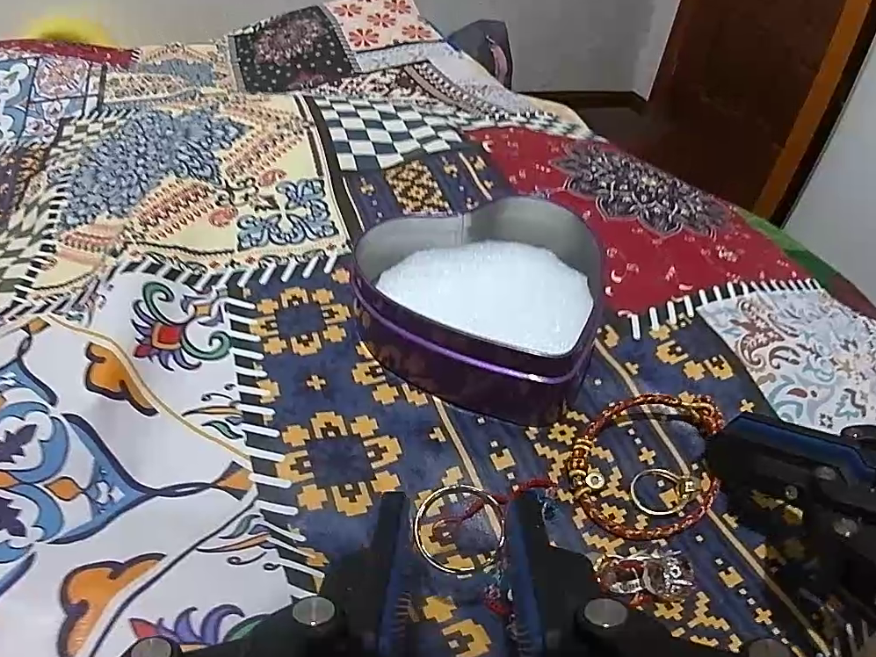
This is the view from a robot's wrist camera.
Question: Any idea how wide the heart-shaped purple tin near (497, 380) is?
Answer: 9 cm

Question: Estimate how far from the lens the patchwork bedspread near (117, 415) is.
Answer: 16 cm

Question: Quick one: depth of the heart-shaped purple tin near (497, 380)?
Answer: 18 cm

